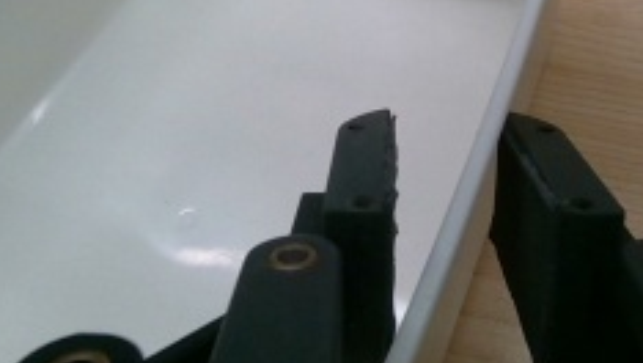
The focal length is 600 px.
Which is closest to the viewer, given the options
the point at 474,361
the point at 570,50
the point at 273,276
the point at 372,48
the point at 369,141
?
the point at 273,276

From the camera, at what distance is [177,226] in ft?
0.651

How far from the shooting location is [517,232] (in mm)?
85

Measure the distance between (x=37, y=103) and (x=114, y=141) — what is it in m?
0.043

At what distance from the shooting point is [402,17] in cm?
22.2

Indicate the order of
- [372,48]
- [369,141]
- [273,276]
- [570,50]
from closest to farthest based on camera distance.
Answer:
1. [273,276]
2. [369,141]
3. [570,50]
4. [372,48]

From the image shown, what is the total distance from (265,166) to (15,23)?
0.112 m

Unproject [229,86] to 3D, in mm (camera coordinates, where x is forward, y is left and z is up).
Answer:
(225, 33, 35)

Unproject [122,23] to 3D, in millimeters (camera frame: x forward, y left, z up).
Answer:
(258, 83, 67)

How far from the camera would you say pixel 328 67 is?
219 mm

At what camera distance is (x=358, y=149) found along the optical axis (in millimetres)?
89

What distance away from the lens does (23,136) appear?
0.237 metres

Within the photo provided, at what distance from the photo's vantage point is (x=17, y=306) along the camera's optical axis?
198 mm

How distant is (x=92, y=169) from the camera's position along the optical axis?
8.67 inches

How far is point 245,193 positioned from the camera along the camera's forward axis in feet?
0.651

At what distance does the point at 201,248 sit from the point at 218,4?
111 millimetres

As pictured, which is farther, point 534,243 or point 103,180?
point 103,180

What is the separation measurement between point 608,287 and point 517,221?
0.016m

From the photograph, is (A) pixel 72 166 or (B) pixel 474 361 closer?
(B) pixel 474 361

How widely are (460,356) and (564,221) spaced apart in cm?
9.6

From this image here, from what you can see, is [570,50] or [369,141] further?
[570,50]

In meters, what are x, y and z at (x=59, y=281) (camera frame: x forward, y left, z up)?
(0.199, 0.080, -0.030)

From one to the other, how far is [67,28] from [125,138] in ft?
0.195
